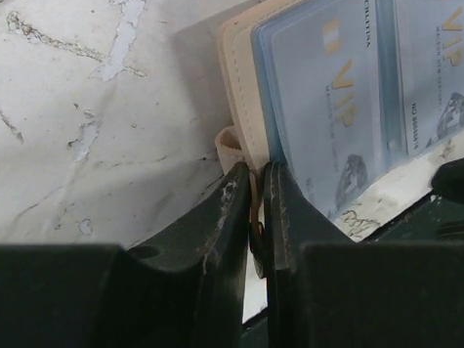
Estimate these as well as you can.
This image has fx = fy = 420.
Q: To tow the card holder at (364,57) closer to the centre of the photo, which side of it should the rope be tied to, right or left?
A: left
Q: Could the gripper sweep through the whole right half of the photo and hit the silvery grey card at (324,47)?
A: yes
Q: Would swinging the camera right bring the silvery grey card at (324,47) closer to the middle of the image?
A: yes
